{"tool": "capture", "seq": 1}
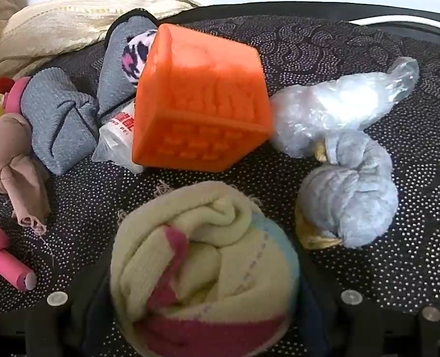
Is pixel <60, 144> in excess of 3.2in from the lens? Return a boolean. true
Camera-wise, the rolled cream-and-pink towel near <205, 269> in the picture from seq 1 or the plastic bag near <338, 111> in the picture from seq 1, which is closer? the rolled cream-and-pink towel
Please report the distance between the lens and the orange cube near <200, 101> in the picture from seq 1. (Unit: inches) about 4.6in
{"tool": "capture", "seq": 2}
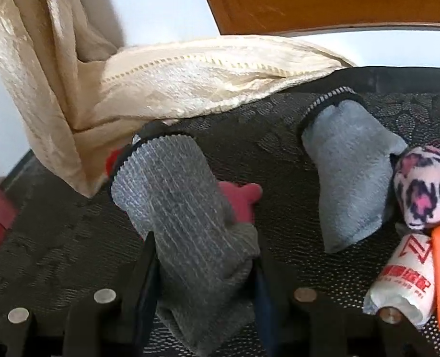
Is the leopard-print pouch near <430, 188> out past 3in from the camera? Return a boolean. true
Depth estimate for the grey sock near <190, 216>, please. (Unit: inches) about 4.2in
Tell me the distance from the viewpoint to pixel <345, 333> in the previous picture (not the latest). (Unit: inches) about 2.5in
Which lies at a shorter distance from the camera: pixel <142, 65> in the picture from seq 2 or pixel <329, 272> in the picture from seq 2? pixel <329, 272> in the picture from seq 2
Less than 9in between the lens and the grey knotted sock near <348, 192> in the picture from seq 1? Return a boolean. true
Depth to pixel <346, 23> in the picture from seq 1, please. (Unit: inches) about 9.8in
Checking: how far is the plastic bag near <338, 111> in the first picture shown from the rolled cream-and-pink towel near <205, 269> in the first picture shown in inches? about 3.9in
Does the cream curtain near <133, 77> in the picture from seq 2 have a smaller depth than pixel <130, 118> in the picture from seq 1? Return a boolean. false
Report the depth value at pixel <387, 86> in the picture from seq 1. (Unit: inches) about 5.0in
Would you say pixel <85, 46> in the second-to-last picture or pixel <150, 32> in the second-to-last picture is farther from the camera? pixel <85, 46> in the second-to-last picture
